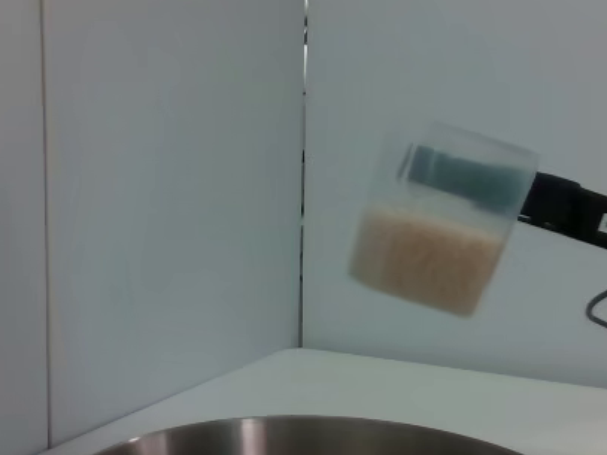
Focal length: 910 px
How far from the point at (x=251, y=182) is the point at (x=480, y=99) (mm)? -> 236 mm.
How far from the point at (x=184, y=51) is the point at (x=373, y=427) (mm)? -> 424 mm.
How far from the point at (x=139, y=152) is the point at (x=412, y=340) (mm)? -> 374 mm.
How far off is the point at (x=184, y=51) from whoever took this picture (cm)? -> 77.2 cm.
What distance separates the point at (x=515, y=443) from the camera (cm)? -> 69.2 cm.
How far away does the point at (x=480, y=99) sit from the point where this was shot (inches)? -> 35.5 in.
